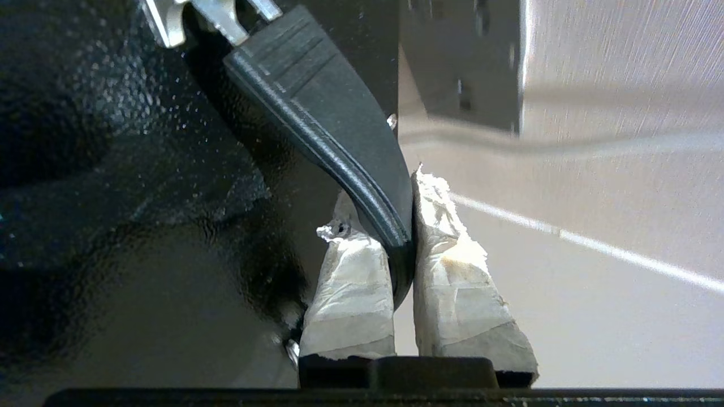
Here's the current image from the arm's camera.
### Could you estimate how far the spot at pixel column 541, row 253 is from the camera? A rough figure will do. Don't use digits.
forty centimetres

